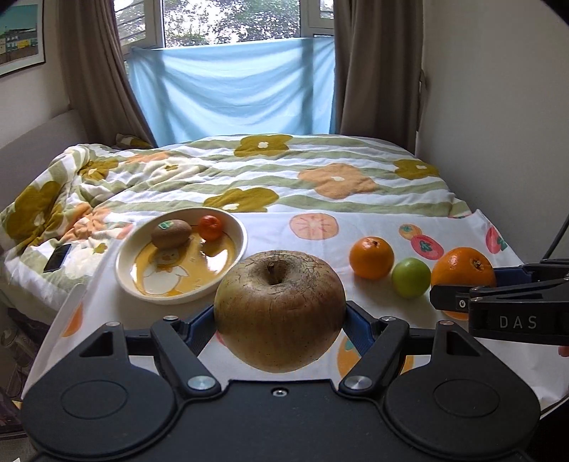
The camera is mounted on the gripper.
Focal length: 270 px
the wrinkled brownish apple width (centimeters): 6
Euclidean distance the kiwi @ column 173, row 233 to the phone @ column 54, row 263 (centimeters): 62
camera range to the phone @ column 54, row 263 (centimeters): 61
